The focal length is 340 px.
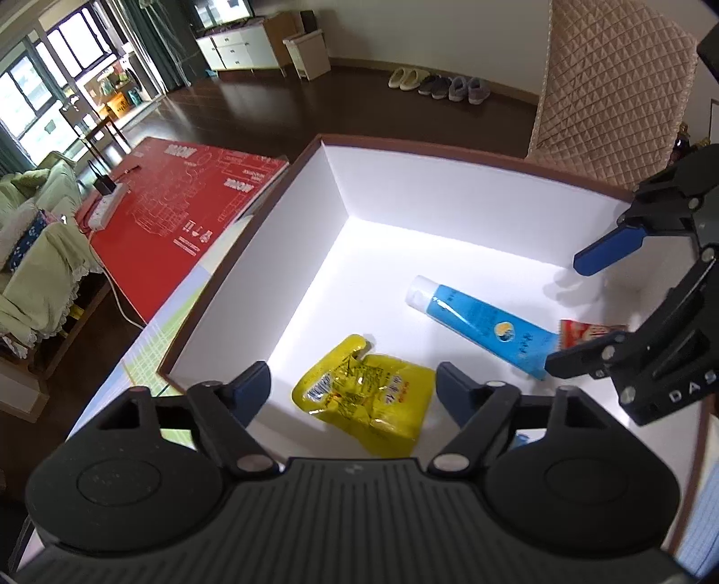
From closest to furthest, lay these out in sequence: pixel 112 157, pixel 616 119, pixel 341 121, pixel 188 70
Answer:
pixel 616 119, pixel 341 121, pixel 112 157, pixel 188 70

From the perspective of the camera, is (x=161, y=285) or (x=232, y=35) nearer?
(x=161, y=285)

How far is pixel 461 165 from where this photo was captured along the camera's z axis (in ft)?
0.807

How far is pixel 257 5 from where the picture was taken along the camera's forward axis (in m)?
2.178

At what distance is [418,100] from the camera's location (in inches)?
72.28

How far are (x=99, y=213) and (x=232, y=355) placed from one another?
81.3cm

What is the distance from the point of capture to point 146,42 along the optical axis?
8.785 ft

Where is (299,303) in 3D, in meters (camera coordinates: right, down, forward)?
(-0.054, 0.017, 0.331)

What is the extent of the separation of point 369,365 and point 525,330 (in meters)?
0.137

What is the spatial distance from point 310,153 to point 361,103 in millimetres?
1966

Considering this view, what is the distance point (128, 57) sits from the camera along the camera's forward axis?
9.603ft

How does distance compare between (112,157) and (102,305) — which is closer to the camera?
(102,305)

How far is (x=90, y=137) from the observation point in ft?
8.861

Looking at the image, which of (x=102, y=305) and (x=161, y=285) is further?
(x=102, y=305)

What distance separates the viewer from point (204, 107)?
267.6cm

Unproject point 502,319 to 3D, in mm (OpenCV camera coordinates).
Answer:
(125, 28, 264)

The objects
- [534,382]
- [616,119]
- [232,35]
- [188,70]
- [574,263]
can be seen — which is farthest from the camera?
[188,70]

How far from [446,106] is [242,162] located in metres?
1.562

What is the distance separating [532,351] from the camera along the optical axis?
9.86 inches

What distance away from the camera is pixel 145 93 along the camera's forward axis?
136.14 inches

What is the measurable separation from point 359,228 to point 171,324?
254mm

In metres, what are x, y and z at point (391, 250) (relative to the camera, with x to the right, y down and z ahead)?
(0.038, -0.036, 0.343)

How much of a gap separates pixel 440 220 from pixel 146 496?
318mm
